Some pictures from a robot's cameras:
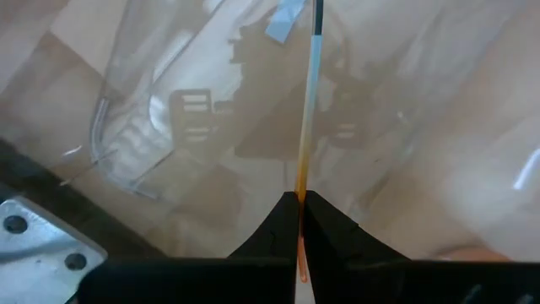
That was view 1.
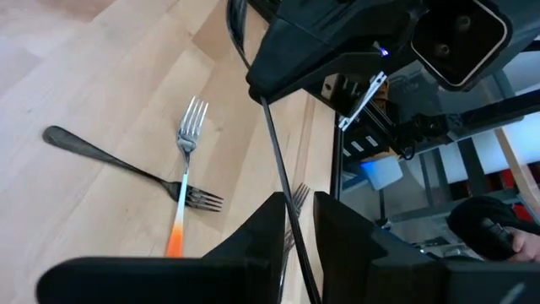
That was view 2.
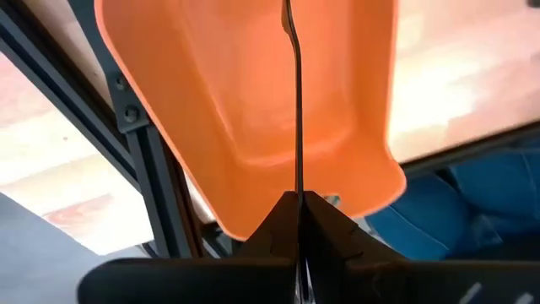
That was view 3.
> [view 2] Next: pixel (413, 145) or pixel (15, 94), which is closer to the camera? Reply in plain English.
Pixel (15, 94), I think.
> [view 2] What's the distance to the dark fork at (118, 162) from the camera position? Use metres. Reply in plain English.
0.265 metres.
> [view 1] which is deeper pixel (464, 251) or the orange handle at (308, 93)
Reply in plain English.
Pixel (464, 251) is the more distant one.
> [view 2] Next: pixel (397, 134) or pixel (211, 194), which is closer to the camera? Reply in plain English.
Pixel (211, 194) is closer to the camera.
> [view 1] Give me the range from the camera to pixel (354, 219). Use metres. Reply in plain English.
Estimated at 0.155 metres.
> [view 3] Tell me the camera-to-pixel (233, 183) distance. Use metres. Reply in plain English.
I'd say 0.245 metres.
